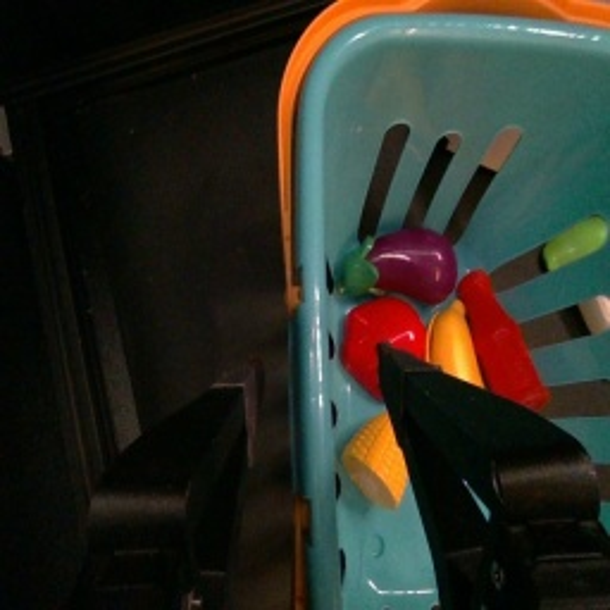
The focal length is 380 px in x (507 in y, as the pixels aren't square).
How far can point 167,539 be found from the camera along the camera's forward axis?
0.07 meters

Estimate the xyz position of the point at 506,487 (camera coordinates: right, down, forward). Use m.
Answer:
(0.038, 0.026, 0.071)

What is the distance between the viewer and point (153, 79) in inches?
10.81

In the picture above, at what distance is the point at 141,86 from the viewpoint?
0.897 feet

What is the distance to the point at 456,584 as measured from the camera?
0.321ft

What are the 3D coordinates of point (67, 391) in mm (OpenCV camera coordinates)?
(-149, 40, 232)

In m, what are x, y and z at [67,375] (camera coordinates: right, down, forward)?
(-0.150, 0.032, 0.232)

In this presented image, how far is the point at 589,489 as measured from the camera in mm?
71

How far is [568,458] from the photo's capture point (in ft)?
0.24

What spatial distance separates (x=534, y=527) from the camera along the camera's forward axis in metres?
0.07

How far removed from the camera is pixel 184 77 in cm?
27.7

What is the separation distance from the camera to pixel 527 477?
0.07 metres
